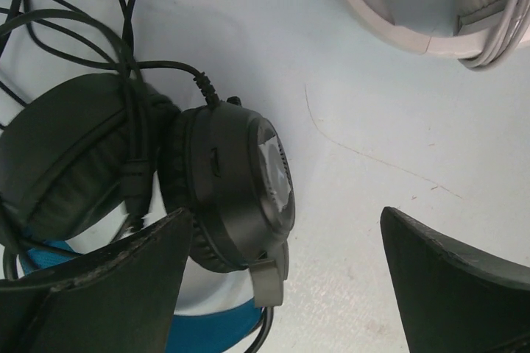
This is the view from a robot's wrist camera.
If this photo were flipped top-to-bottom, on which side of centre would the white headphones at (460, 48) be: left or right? Right
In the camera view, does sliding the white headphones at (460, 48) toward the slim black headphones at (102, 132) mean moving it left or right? Left
